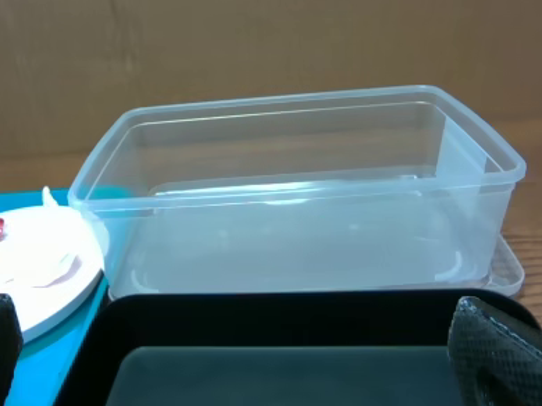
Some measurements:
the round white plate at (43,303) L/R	left
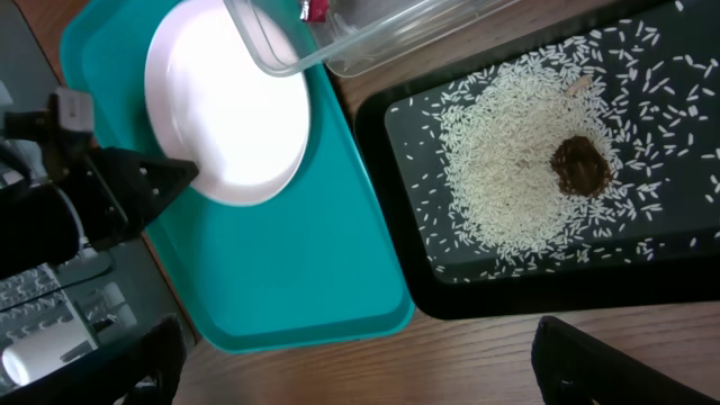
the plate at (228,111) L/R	left
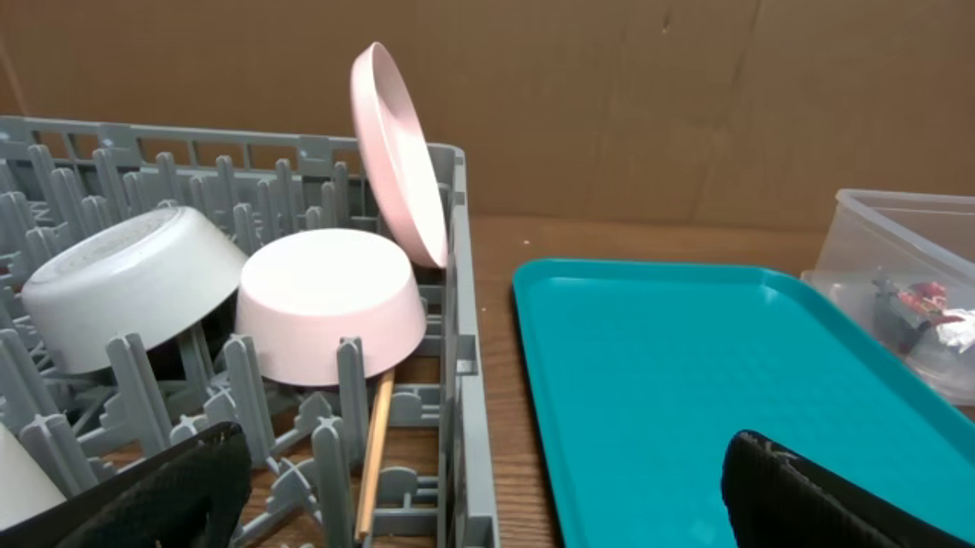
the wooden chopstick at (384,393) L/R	left
